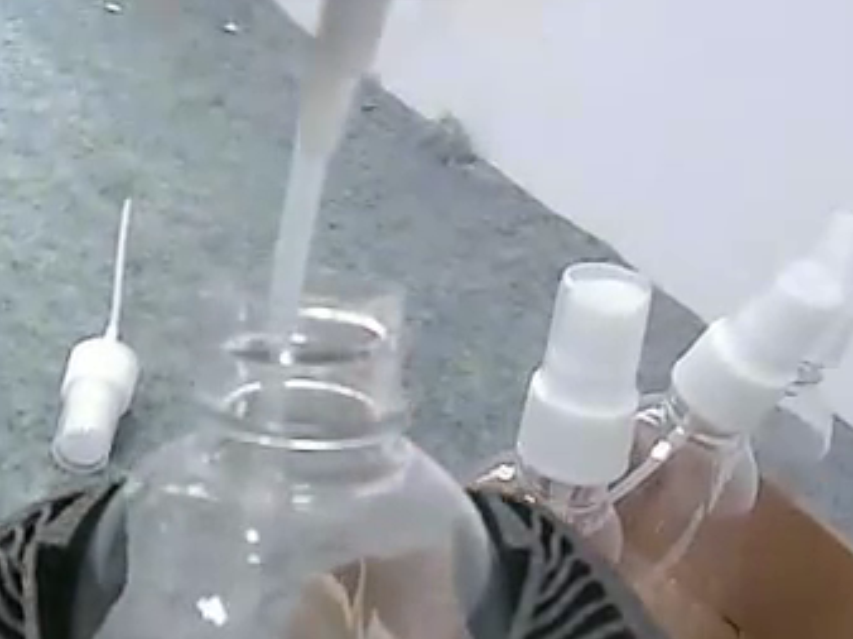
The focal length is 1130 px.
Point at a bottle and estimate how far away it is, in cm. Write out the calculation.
Pixel: (291, 602)
Endpoints: (77, 587), (504, 597)
Apparent span = sqrt((504 - 77)^2 + (597 - 587)^2) = 427 px
Physical span: about 4.2 cm
Distance = focal length * physical span / apparent span = 1130 * 4.2 / 427 = 11.1 cm
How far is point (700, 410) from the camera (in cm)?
26.9
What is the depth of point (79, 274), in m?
0.433
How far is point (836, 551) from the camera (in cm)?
33.1
